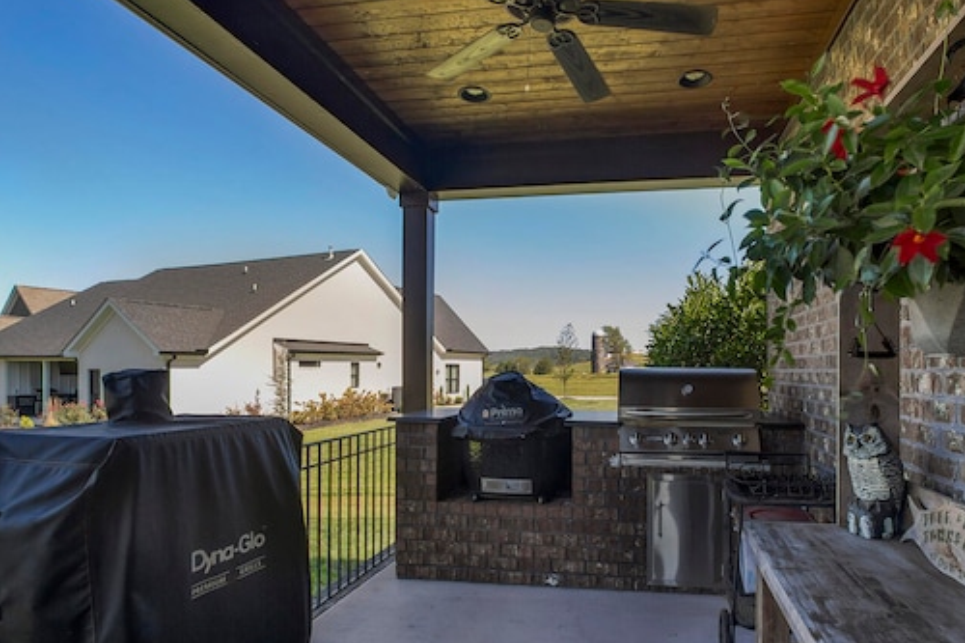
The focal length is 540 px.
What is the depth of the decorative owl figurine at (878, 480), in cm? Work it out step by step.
Edge pixels: (873, 423), (878, 539)
True span: about 29.7 cm
Apparent span = sqrt((878 - 873)^2 + (539 - 423)^2) = 116 px
Depth = focal length * true span / apparent span = 540 * 29.7 / 116 = 138.3 cm
